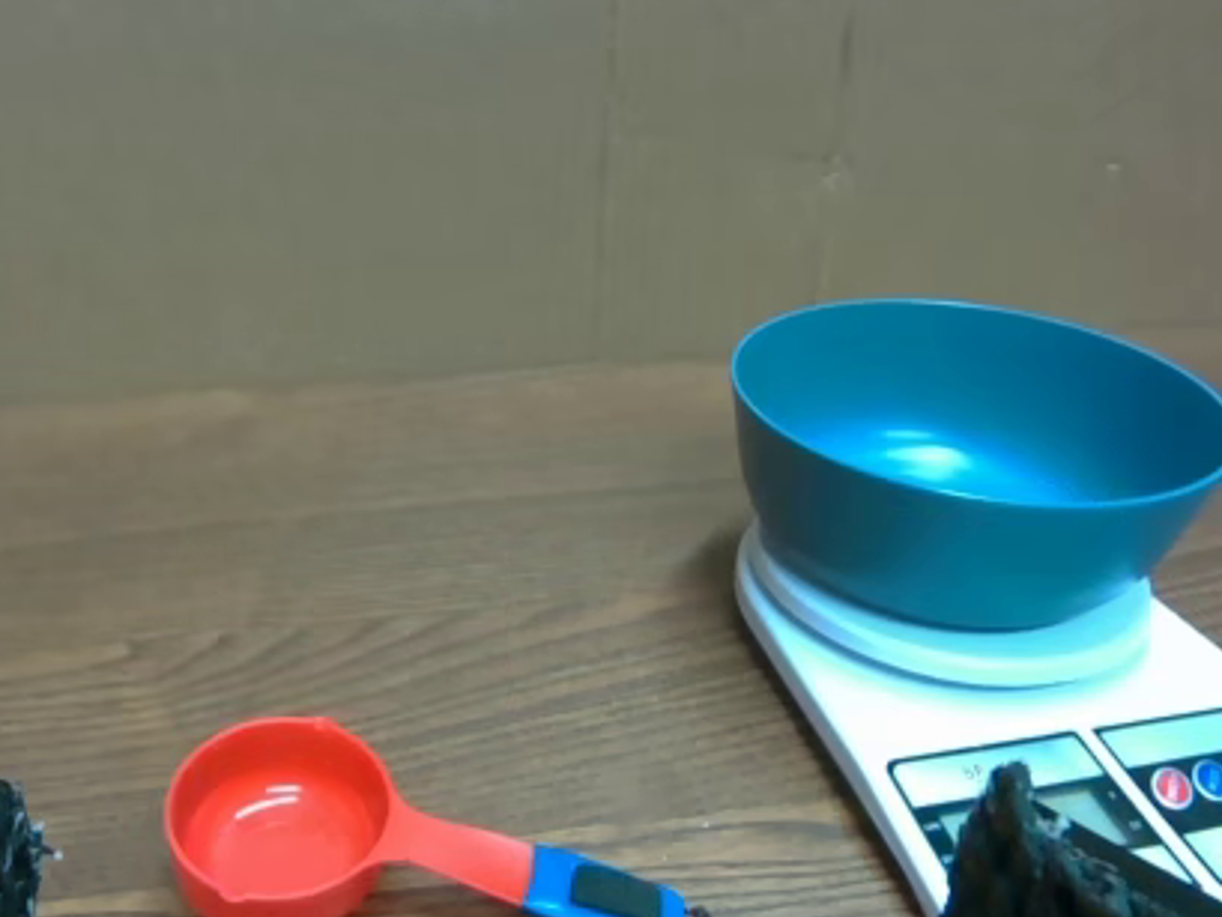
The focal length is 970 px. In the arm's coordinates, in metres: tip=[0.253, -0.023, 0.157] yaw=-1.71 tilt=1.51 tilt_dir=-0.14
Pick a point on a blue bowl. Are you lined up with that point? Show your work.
Blue bowl: at (987, 455)
Going straight down, the gripper lands: below the picture
Offset right in the picture ≈ 0.206 m
Offset up in the picture ≈ 0.303 m
Picture right, in the arm's axes = (cos(yaw), sin(yaw)) = (cos(-1.71), sin(-1.71)) = (-0.139, -0.990)
Picture up, in the arm's axes = (-sin(yaw), cos(yaw)) = (0.990, -0.139)
Move = offset right × picture right + offset up × picture up = 0.206 × (-0.139, -0.990) + 0.303 × (0.990, -0.139) = (0.271, -0.246) m
Target = tip + move = (0.253, -0.023) + (0.271, -0.246) = (0.524, -0.269) m
Distance to move = √(0.271² + (-0.246)²) = 0.366 m
Lined up (within 0.02 m)? 0.366 ≥ 0.02, so no
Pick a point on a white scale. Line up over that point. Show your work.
White scale: at (1166, 748)
Going straight down, the gripper lands: below the picture
Offset right in the picture ≈ 0.211 m
Offset up in the picture ≈ 0.161 m
Picture right, in the arm's axes = (cos(yaw), sin(yaw)) = (cos(-1.71), sin(-1.71)) = (-0.139, -0.990)
Picture up, in the arm's axes = (-sin(yaw), cos(yaw)) = (0.990, -0.139)
Move = offset right × picture right + offset up × picture up = 0.211 × (-0.139, -0.990) + 0.161 × (0.990, -0.139) = (0.130, -0.231) m
Target = tip + move = (0.253, -0.023) + (0.130, -0.231) = (0.383, -0.254) m
Distance to move = √(0.130² + (-0.231)²) = 0.265 m
Lined up to begin with (within 0.02 m)? 0.265 ≥ 0.02, so no
